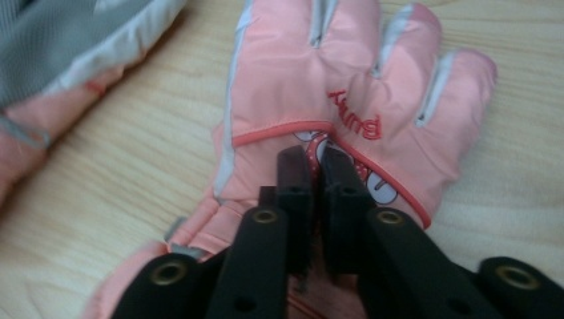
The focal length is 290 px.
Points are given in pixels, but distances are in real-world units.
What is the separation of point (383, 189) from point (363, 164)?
1.0cm

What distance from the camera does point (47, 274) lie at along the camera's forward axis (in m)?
0.131

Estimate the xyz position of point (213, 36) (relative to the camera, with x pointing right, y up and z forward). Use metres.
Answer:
(-0.042, 0.075, 0.177)

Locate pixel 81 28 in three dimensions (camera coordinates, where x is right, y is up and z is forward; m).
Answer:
(-0.108, 0.071, 0.155)

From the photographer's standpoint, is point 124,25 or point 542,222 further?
point 124,25

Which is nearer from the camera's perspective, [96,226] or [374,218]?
[374,218]

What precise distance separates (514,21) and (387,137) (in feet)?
0.406

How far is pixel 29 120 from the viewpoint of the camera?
13.9cm

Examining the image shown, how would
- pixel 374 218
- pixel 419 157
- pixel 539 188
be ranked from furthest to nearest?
pixel 539 188 → pixel 419 157 → pixel 374 218

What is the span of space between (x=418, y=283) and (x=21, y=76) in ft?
0.598

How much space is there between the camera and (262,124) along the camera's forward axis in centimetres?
9.9

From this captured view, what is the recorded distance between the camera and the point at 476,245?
11.3 centimetres

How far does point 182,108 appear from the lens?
15.8 cm

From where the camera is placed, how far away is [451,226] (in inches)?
4.61

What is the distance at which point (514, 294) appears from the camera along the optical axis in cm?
5.0

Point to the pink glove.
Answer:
(319, 100)

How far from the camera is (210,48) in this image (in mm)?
173
